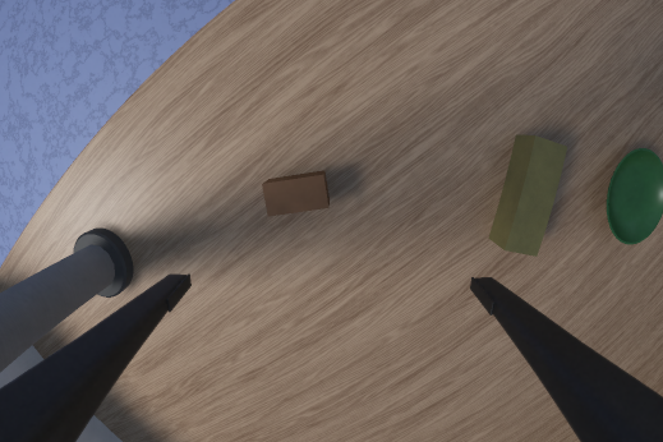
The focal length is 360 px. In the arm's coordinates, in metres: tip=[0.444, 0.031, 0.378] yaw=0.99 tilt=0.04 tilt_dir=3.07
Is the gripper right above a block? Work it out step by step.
Block: pixel (297, 193)
Where the gripper would land: (336, 175)
Offset right in the image ~ -0.039 m
Offset up in the image ~ -0.014 m
Image right, in the arm's axes = (cos(yaw), sin(yaw)) = (cos(0.99), sin(0.99)) = (0.549, 0.836)
Image up, in the arm's axes = (-sin(yaw), cos(yaw)) = (-0.836, 0.549)
Move = offset right * image right + offset up * image up = -0.039 * (0.549, 0.836) + (-0.014) * (-0.836, 0.549) = (-0.010, -0.040) m
Goal = tip + move = (0.444, 0.031) + (-0.010, -0.040) = (0.434, -0.009) m
Distance to move = sqrt((-0.010)**2 + (-0.040)**2) = 0.041 m
Lined up (within 0.02 m)? 0.041 >= 0.02, so no
